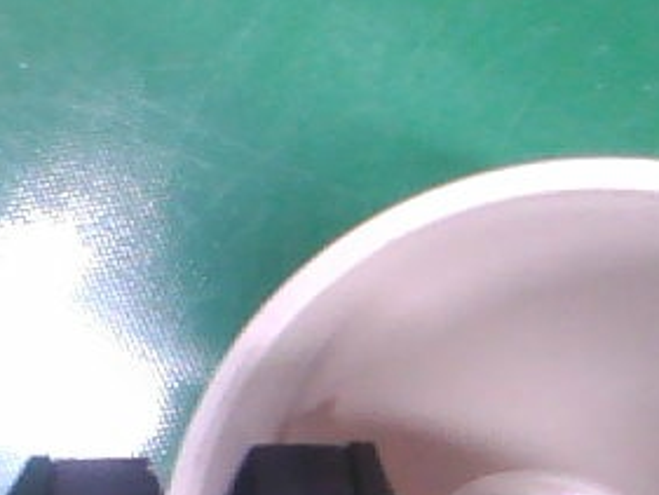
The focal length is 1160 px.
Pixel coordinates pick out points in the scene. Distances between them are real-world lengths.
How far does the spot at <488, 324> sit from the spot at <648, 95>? Roughly 0.082 m in a straight line.
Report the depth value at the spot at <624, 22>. 0.214 m, roughly.
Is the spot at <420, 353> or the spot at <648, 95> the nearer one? The spot at <420, 353> is nearer the lens.
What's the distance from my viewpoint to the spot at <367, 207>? I'd estimate 0.208 m.
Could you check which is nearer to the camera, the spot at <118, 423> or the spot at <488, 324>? the spot at <488, 324>
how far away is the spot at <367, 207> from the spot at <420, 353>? It comes to 0.061 m.
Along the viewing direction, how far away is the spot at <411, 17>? Roughly 0.212 m.
